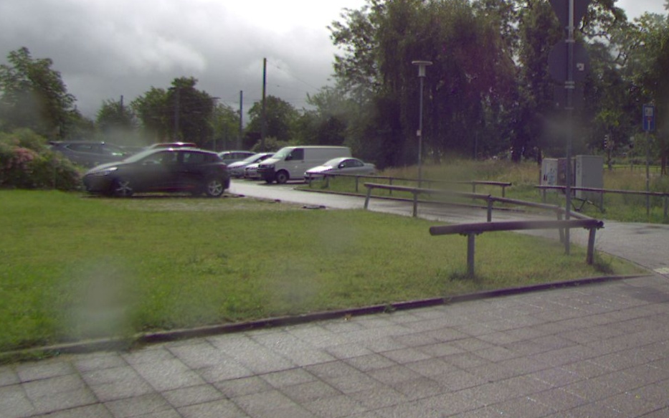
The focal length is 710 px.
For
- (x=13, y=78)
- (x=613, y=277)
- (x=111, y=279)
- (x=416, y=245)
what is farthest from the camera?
(x=13, y=78)

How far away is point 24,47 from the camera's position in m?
38.0

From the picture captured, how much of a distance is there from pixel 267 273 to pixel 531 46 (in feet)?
106

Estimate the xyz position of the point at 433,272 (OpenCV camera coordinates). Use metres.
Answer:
(1.06, 0.65, 7.55)

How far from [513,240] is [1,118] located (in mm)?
31622

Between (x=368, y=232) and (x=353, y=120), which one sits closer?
(x=368, y=232)

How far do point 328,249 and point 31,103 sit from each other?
32143 millimetres

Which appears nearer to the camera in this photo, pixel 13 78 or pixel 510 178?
pixel 510 178

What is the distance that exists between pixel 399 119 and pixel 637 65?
25.7 m

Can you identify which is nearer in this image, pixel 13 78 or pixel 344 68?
pixel 13 78

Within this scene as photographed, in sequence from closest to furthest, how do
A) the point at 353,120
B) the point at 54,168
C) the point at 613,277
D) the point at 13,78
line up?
the point at 613,277
the point at 54,168
the point at 13,78
the point at 353,120

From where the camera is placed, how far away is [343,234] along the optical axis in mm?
11347

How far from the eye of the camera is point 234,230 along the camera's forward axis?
11607 mm

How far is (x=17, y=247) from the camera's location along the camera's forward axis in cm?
904

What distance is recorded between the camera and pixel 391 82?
1608 inches

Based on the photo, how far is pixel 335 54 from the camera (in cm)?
5130

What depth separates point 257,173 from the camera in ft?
127

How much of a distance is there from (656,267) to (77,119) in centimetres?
3444

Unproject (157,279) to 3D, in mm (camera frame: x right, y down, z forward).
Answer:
(-1595, 614, 7084)

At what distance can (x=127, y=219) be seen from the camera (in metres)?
13.5

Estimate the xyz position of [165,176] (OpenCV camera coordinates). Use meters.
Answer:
(-4.75, -0.95, 21.83)

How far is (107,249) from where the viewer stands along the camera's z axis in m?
9.03

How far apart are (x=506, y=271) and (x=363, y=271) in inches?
63.0
